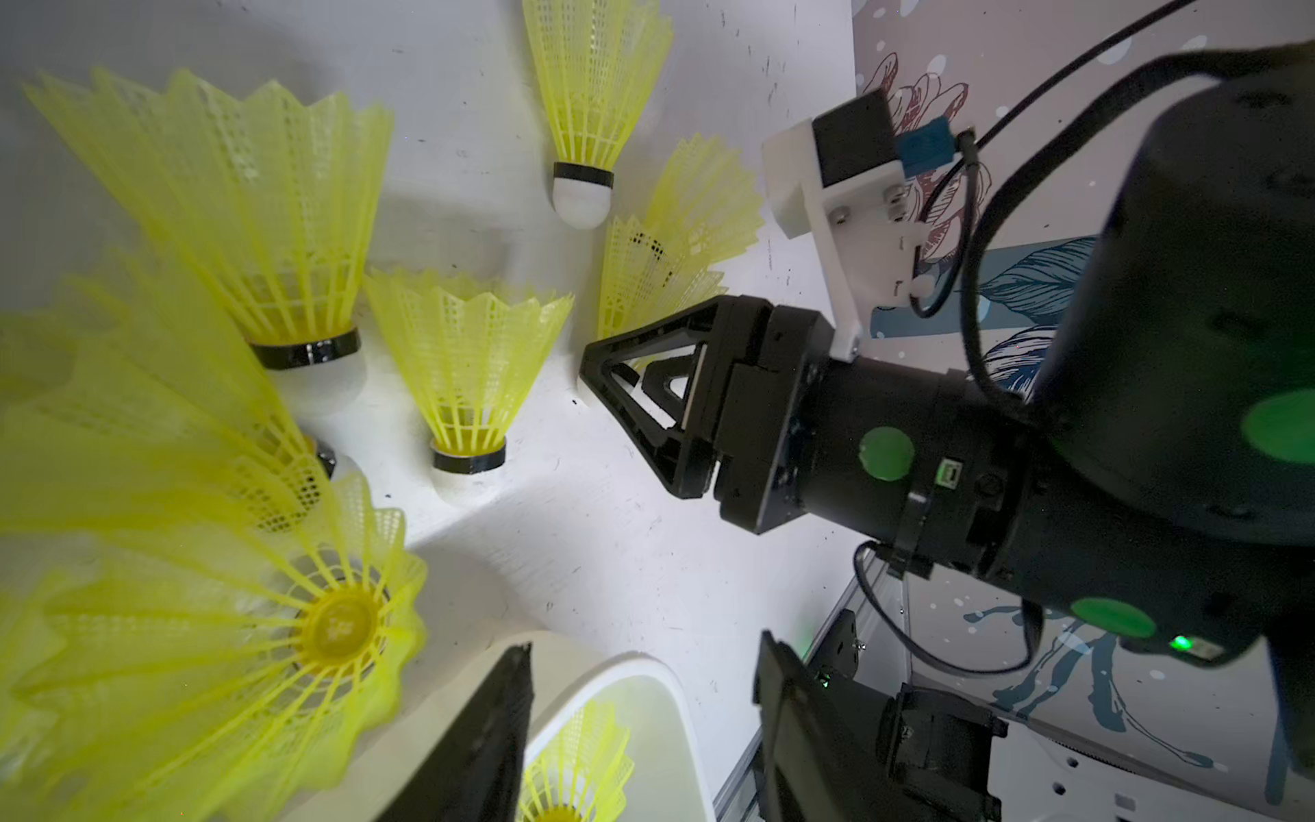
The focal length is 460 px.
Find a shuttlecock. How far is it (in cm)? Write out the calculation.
Location: (248, 181)
Edge pixels: (178, 252), (350, 107)
Size in the image = √((350 - 178)² + (252 - 107)²) = 225 px
Actual size ≈ 4.8 cm
Distance from the camera = focal length · actual size / size in the image = 460 · 4.8 / 225 = 9.8 cm
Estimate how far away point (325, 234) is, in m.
0.113
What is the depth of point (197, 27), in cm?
12.2
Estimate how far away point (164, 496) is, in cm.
9.6
